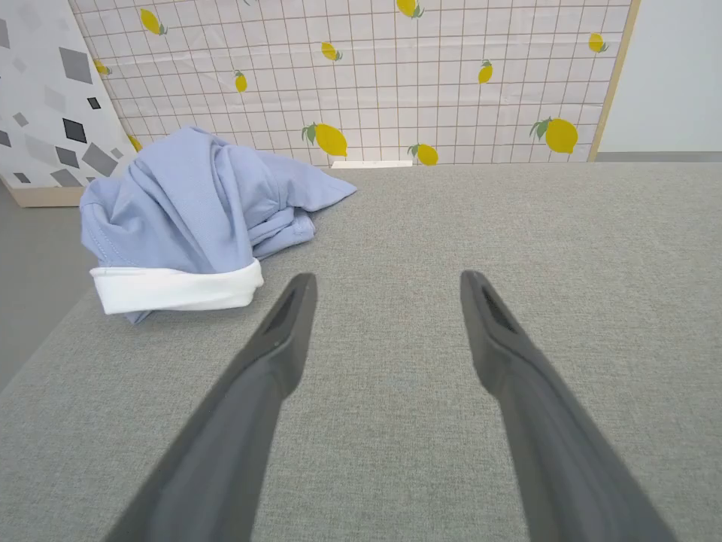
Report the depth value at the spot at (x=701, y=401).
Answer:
20.3 centimeters.
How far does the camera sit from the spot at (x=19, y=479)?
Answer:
22.6 centimeters.
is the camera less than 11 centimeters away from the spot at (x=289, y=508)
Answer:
No.
